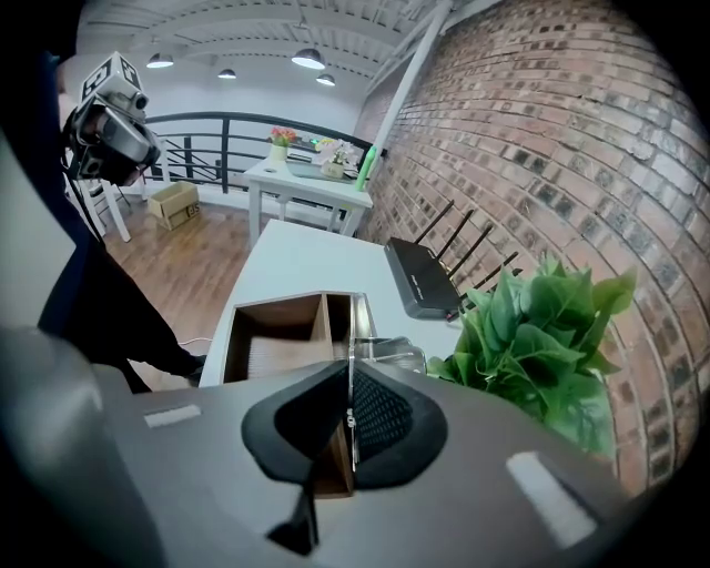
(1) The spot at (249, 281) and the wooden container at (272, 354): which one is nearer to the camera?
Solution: The wooden container at (272, 354)
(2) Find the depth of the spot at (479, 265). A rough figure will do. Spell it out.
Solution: Seventeen inches
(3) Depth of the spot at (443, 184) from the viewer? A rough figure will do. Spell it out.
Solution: Twenty-four inches
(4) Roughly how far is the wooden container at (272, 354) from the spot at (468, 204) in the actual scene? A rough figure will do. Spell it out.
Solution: Twenty-eight inches
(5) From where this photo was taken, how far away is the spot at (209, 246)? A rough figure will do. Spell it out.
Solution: Forty-two inches
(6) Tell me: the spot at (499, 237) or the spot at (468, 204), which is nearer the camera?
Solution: The spot at (499, 237)
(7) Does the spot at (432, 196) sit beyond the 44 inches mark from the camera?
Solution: No
